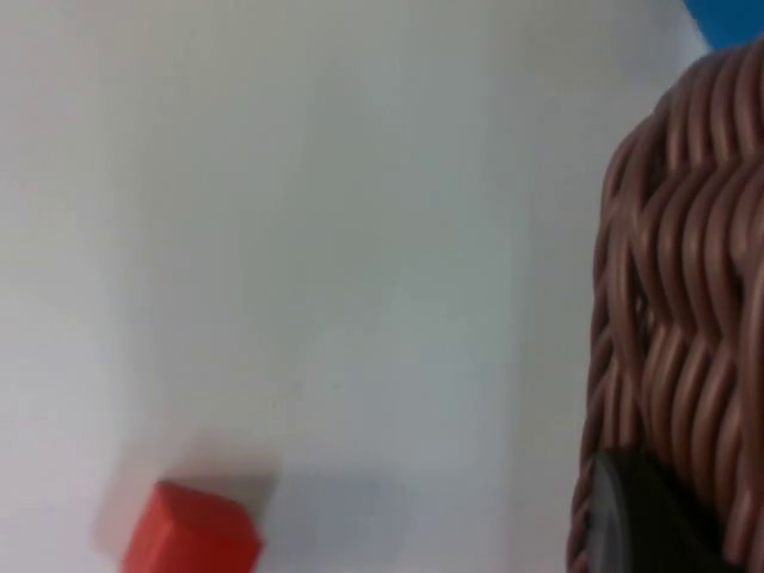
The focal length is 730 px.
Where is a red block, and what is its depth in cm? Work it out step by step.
Position in the image: (189, 531)
Edges: (136, 527), (253, 527)
Size in the image = 253 - 136 = 117 px
Physical size ≈ 3.3 cm
Distance = focal length · physical size / size in the image = 730 · 3.3 / 117 = 20.6 cm
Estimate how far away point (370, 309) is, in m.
0.24
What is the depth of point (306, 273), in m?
0.23
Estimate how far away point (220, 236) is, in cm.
21.5
